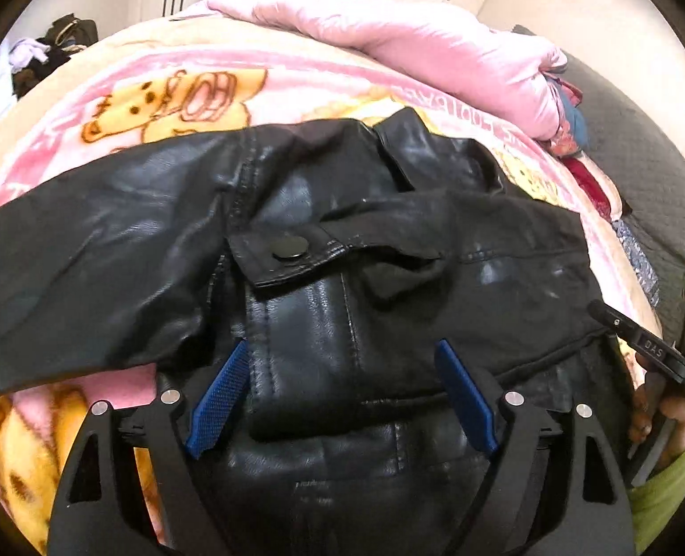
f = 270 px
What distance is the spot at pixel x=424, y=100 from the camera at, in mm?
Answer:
405 millimeters
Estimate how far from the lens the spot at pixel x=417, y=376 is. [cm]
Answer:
12.0 centimeters
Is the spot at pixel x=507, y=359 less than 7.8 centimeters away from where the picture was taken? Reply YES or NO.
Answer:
NO
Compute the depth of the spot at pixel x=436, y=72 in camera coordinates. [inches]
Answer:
21.6 inches
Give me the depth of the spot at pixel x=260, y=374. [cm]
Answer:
9.5 centimeters
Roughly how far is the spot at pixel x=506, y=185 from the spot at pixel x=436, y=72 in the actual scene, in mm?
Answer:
528 millimeters
